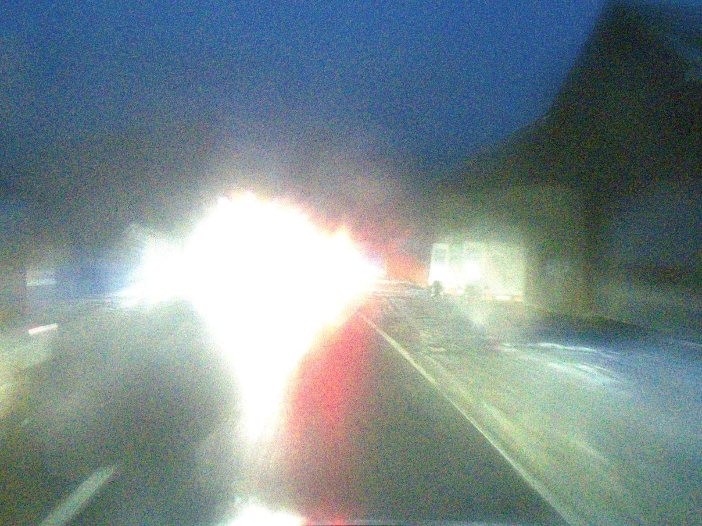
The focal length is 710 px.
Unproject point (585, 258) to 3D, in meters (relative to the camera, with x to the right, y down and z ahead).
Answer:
(7.67, -0.13, 23.11)

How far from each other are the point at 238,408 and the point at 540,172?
21.3 m

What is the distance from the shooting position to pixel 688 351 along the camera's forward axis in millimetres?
12007

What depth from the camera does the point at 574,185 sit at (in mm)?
23668

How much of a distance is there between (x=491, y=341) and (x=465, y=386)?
5054 mm

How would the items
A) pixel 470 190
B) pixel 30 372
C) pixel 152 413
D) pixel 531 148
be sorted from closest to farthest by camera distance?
1. pixel 30 372
2. pixel 152 413
3. pixel 531 148
4. pixel 470 190

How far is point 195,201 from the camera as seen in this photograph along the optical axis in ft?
170

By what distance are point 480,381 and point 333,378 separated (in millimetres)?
1857

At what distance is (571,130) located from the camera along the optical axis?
78.4 feet

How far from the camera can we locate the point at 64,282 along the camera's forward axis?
6.70 m

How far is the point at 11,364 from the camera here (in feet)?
18.1

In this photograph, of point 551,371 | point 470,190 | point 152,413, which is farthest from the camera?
point 470,190

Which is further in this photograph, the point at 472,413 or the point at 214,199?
the point at 214,199

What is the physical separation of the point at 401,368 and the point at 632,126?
13644mm

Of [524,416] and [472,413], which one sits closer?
[524,416]

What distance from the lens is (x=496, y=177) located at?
100 feet

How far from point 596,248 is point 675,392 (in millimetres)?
16283

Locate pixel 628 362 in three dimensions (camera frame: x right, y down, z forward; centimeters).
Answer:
(406, 139, 1034)

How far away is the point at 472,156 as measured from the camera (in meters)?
31.7

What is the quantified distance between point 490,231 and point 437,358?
2180cm

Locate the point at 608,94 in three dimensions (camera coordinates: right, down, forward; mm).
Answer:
(7868, -4892, 21559)

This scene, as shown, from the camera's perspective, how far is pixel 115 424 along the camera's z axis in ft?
22.2

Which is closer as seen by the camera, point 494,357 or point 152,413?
point 152,413
